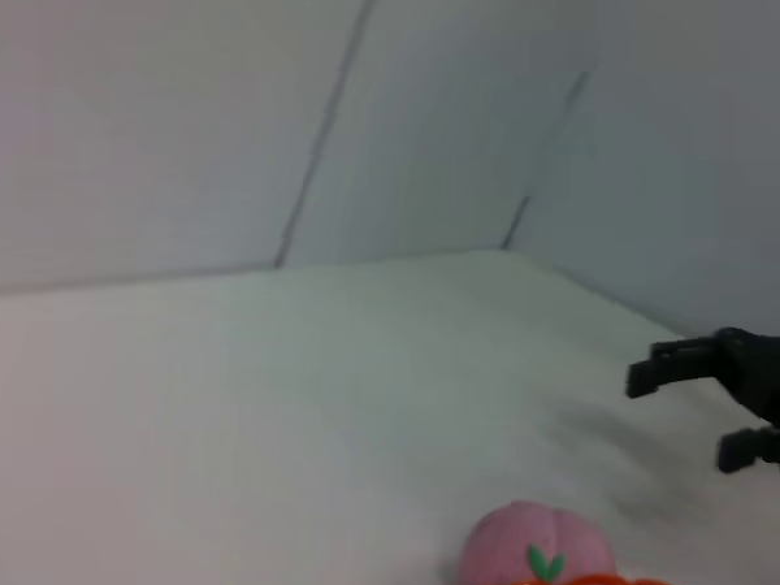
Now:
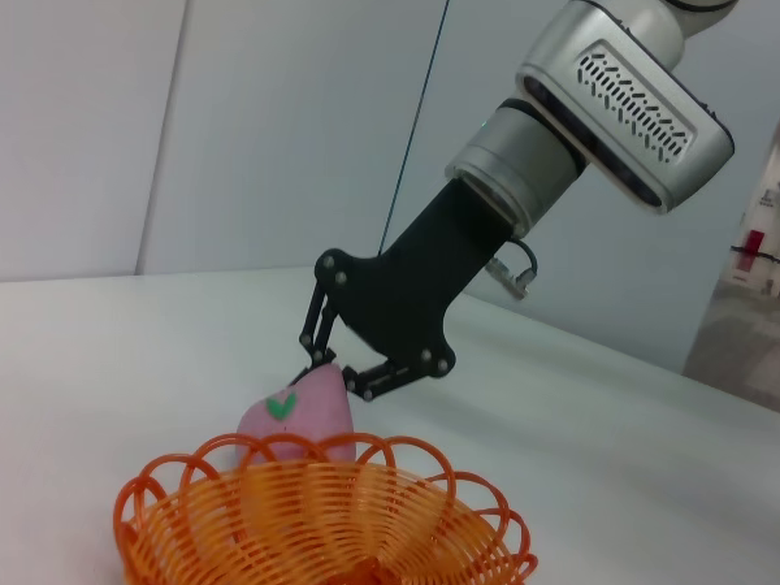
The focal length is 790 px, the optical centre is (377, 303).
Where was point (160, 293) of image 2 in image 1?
[305, 296]
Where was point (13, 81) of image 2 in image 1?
[186, 68]
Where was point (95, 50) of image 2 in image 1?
[271, 32]
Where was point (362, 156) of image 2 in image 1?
[510, 138]
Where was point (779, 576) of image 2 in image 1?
out of view
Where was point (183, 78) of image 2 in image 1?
[353, 60]
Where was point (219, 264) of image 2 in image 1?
[356, 256]
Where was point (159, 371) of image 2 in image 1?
[328, 419]
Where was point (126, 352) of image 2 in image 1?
[291, 390]
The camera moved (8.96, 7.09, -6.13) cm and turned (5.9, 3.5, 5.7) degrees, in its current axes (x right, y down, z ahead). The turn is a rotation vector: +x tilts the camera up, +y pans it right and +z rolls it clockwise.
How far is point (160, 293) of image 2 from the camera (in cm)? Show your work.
Same point in image 1: (305, 296)
Lens distortion: small
Without the rotation = (305, 296) rotated by (-5.9, -3.5, -5.7) degrees = (259, 387)
Shift in x = 259 − 160 = 99 px
Pixels from centre = 259 − 377 = -118 px
Depth = (focal length × move right − pixels from centre × move ahead) ÷ shift = (790 × 8.96 − (-118) × (-6.13)) ÷ 99 = (7078.4 − 723.34) ÷ 99 = 6355.06 ÷ 99 = 64.2 cm
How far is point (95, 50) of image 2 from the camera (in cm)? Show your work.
Same point in image 1: (271, 32)
Lens distortion: small
Without the rotation = (271, 32) rotated by (-5.9, -3.5, -5.7) degrees = (203, 131)
Shift in x = 203 − 95 = 108 px
Pixels from centre = 203 − 377 = -174 px
Depth = (focal length × move right − pixels from centre × move ahead) ÷ shift = (790 × 8.96 − (-174) × (-6.13)) ÷ 108 = (7078.4 − 1066.62) ÷ 108 = 6011.78 ÷ 108 = 55.7 cm
